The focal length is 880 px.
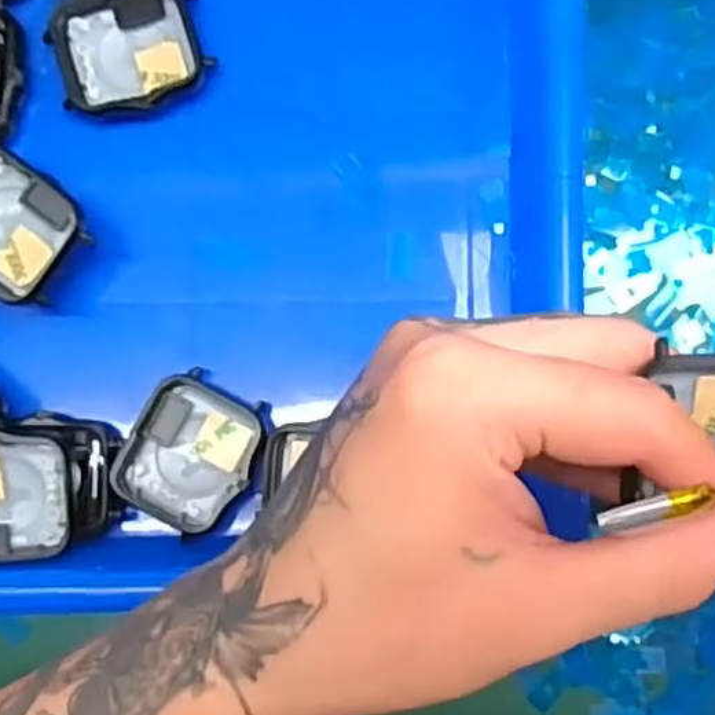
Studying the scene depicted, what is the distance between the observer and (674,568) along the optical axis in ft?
0.560

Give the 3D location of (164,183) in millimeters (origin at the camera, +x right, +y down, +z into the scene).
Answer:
(-61, -55, 304)

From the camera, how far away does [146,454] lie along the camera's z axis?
28.8 centimetres

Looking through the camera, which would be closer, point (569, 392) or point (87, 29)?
point (569, 392)

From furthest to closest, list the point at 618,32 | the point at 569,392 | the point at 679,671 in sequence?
the point at 618,32
the point at 679,671
the point at 569,392

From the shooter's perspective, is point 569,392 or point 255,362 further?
point 255,362

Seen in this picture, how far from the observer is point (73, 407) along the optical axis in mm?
297

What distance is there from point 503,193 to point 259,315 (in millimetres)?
89

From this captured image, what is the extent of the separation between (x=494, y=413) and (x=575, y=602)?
4.3cm

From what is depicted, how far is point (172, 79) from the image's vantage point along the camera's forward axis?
11.97 inches

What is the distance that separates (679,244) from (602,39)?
7.3cm

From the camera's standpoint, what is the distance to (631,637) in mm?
271

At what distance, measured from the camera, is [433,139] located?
297 millimetres

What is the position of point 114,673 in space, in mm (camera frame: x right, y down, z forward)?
(-53, 70, 196)

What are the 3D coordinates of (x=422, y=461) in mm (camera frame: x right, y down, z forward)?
(13, 20, 166)

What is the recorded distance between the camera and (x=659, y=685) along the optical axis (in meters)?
0.268

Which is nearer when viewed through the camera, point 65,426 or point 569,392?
point 569,392

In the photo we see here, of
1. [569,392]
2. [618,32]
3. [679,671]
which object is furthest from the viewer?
[618,32]

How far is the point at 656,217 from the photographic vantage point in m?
0.288

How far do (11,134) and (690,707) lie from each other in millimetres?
285

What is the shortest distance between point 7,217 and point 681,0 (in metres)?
0.228

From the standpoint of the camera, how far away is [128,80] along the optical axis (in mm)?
305

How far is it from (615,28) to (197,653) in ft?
0.778
